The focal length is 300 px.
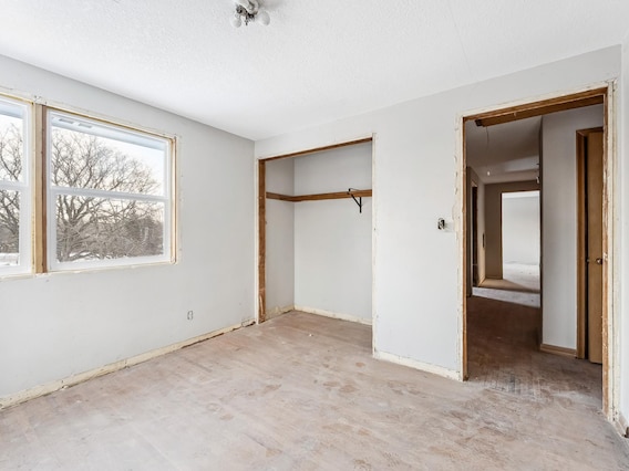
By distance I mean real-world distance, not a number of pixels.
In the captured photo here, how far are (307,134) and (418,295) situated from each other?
7.19 ft

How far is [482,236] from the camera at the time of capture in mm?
7266

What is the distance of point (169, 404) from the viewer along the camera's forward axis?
220cm

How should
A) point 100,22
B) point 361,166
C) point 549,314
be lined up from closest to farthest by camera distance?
point 100,22 < point 549,314 < point 361,166

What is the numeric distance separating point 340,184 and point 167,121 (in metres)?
2.27

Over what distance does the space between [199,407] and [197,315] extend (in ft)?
4.63

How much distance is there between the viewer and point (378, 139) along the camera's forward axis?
2.95 metres

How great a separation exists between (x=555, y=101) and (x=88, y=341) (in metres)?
4.19

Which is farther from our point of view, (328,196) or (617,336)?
(328,196)

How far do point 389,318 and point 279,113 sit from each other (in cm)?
238

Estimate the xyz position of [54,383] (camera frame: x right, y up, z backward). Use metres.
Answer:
(-2.06, -1.17, -2.39)

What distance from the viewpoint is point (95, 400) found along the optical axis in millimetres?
2248

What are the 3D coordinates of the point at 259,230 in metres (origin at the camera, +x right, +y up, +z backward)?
(-0.75, 0.07, -4.09)

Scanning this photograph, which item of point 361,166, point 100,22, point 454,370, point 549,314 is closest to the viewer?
point 100,22

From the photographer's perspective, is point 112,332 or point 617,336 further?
point 112,332

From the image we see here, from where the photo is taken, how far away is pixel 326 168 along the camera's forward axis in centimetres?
442

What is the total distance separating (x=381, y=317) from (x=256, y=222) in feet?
6.89

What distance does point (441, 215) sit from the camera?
2.58m

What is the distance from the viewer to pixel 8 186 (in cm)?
221

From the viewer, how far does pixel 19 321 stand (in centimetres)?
223

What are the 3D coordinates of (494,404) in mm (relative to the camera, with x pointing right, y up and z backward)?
(1303, -1219, -2125)

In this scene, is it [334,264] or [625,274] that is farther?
[334,264]

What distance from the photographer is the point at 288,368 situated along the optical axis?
9.00 ft
